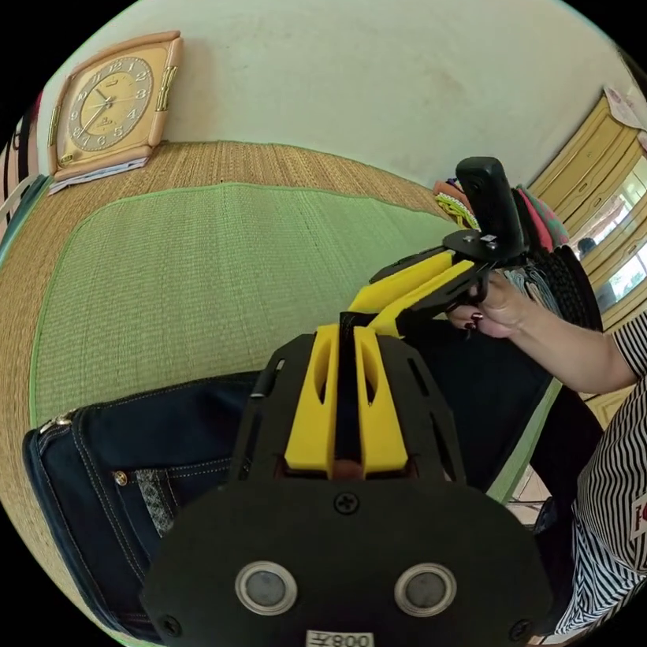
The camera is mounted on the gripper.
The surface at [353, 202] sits 60.9 centimetres from the camera.
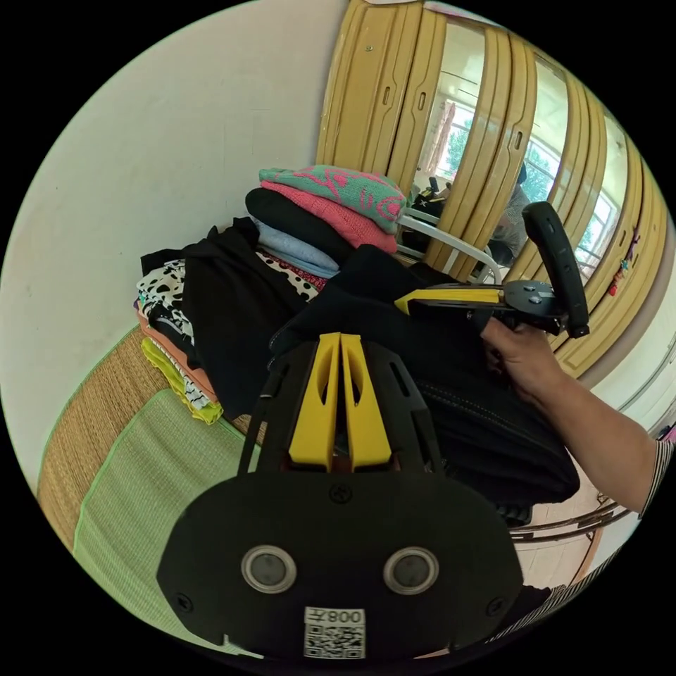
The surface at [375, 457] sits 6.3 centimetres from the camera.
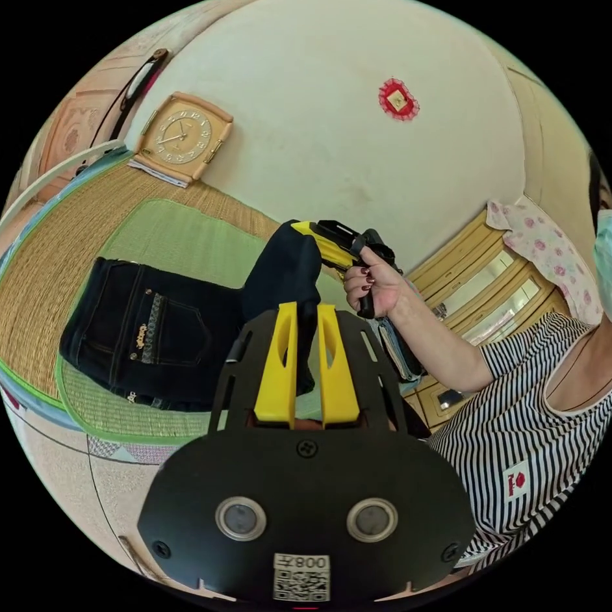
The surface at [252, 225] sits 101.4 centimetres from the camera.
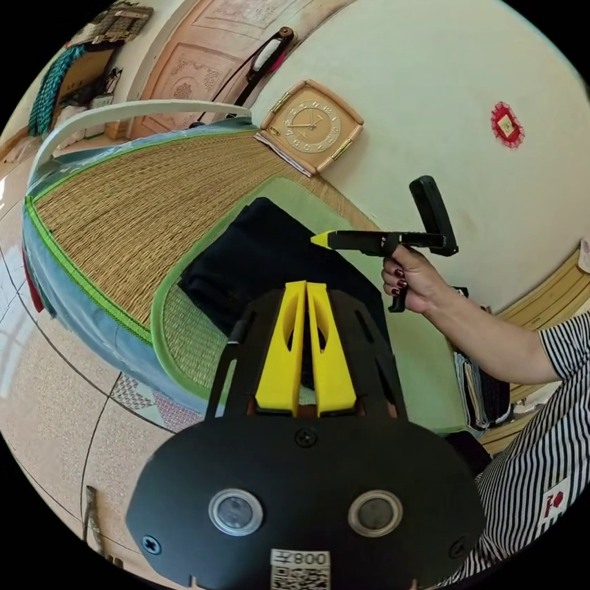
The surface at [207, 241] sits 36.6 centimetres from the camera.
